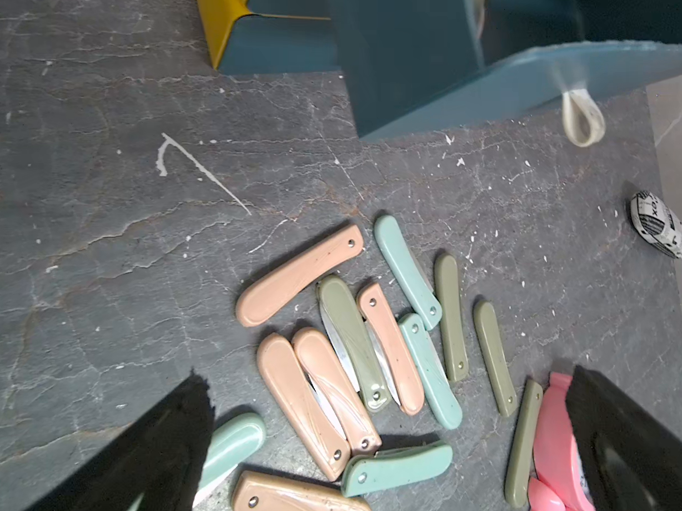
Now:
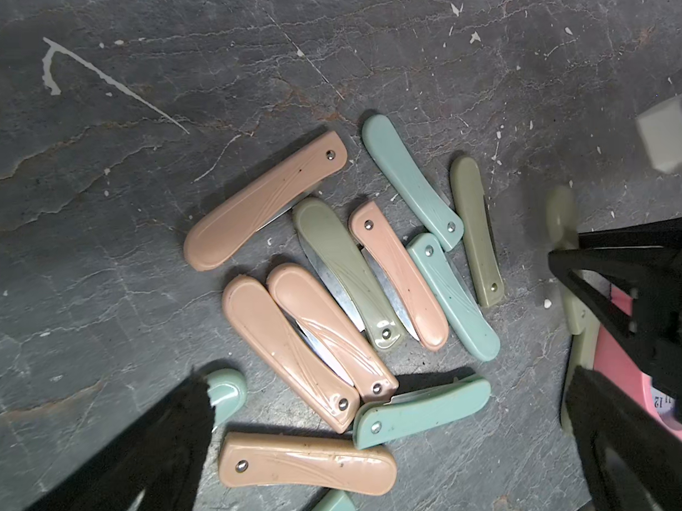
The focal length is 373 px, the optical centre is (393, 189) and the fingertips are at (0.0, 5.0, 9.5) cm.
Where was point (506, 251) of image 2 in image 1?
[472, 335]
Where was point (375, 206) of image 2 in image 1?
[378, 286]
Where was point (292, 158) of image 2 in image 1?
[323, 242]
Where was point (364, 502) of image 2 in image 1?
out of view
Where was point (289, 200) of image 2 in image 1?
[317, 275]
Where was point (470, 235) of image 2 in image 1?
[446, 318]
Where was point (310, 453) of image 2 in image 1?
[308, 496]
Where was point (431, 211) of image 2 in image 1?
[419, 295]
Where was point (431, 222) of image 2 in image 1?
[418, 304]
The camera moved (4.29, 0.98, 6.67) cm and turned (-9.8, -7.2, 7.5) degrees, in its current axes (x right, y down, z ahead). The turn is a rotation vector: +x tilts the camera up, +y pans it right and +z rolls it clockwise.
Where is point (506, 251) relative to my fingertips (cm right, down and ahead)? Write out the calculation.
In image 1: (472, 335)
Lens distortion: small, but non-square pixels can throw off triangulation
Depth by eye ≈ 28.3 cm
Right of the camera ≈ 8.6 cm
Down from the camera ≈ 4.4 cm
Offset = (right, down, depth) − fingertips = (8.6, 4.4, 28.3) − (0.0, 5.0, 9.5) = (8.6, -0.6, 18.8) cm
Is that point where the fingertips would close? no
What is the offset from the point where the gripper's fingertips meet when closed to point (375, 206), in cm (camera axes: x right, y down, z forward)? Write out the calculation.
In image 1: (378, 286)
Lens distortion: small
Corrected for the turn = (378, 286) rotated by (9.8, 7.2, -7.5) degrees = (433, 219)
Disparity in x = 433 − 375 = 58 px
Pixels from centre = 433 − 393 = 40 px
Depth = (focal length × move right − pixels from centre × move ahead) / disparity = (373 × 4.29 − 40 × 6.67) / 58 = (1600.17 − 266.8) / 58 = 1333.37 / 58 = 23.0 cm
Right of the camera = (x − centre x) × depth / focal length = (375 − 393) × 23.0 / 373 = -1.1 cm
Down from the camera = (y − centre y) × depth / focal length = (206 − 189) × 23.0 / 373 = 1.0 cm
Offset = (right, down, depth) − fingertips = (-1.1, 1.0, 23.0) − (0.0, 5.0, 9.5) = (-1.1, -4.0, 13.5) cm
Is that point where the fingertips would close? no
